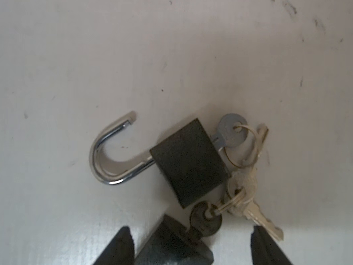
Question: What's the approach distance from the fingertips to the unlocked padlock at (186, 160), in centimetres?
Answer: 2.4cm.

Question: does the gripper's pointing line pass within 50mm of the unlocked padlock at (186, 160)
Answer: Yes.

